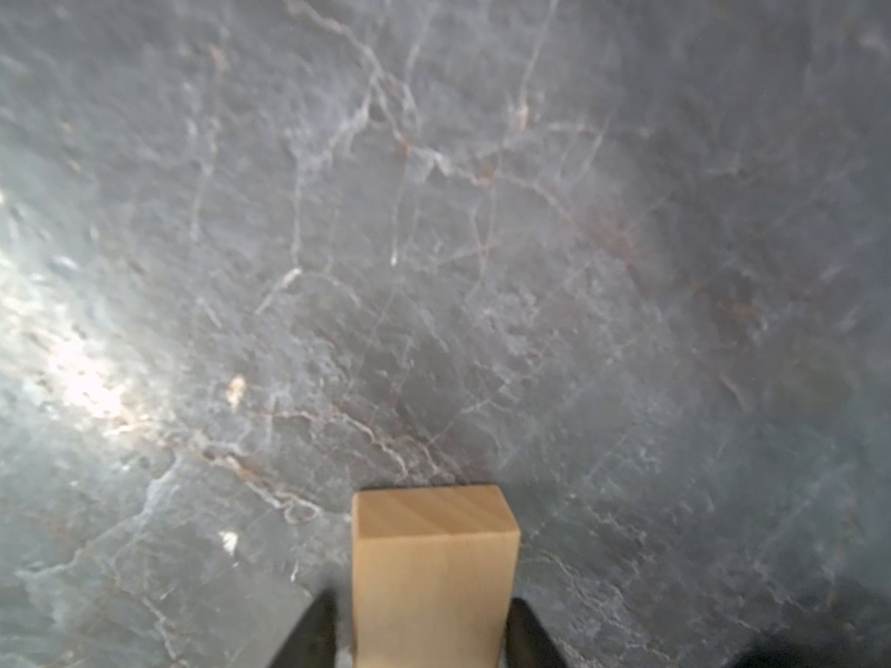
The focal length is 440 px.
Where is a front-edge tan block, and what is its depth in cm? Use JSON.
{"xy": [432, 538], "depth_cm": 7.7}
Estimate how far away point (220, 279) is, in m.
0.072
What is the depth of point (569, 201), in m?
0.076
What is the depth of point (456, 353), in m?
0.082
